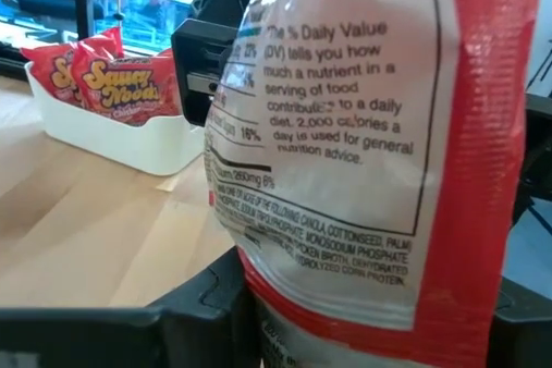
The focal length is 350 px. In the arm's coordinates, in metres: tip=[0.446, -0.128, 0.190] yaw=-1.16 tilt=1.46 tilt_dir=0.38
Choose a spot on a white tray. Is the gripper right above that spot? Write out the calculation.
White tray: at (158, 146)
Going straight down, the gripper lands: below the image
Offset right in the image ≈ -0.142 m
Offset up in the image ≈ 0.278 m
Image right, in the arm's axes = (cos(yaw), sin(yaw)) = (cos(-1.16), sin(-1.16)) = (0.399, -0.917)
Image up, in the arm's axes = (-sin(yaw), cos(yaw)) = (0.917, 0.399)
Move = offset right × image right + offset up × image up = -0.142 × (0.399, -0.917) + 0.278 × (0.917, 0.399) = (0.198, 0.241) m
New position = tip + move = (0.446, -0.128) + (0.198, 0.241) = (0.644, 0.113) m
Distance to move = √(0.198² + 0.241²) = 0.312 m
Lined up (within 0.02 m)? 0.312 ≥ 0.02, so no
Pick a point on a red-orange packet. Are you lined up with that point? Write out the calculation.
Red-orange packet: at (51, 57)
Going straight down, the gripper lands: below the image
Offset right in the image ≈ -0.265 m
Offset up in the image ≈ 0.292 m
Image right, in the arm's axes = (cos(yaw), sin(yaw)) = (cos(-1.16), sin(-1.16)) = (0.399, -0.917)
Image up, in the arm's axes = (-sin(yaw), cos(yaw)) = (0.917, 0.399)
Move = offset right × image right + offset up × image up = -0.265 × (0.399, -0.917) + 0.292 × (0.917, 0.399) = (0.162, 0.360) m
New position = tip + move = (0.446, -0.128) + (0.162, 0.360) = (0.608, 0.232) m
Distance to move = √(0.162² + 0.360²) = 0.395 m
Lined up (within 0.02 m)? 0.395 ≥ 0.02, so no
